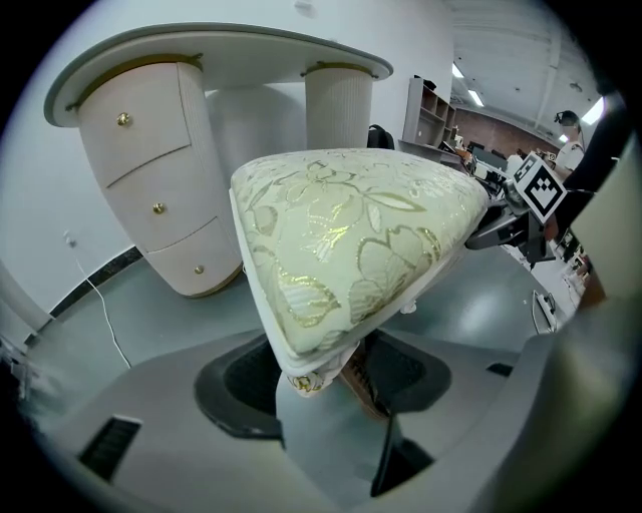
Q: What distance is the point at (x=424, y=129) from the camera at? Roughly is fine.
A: 89 centimeters
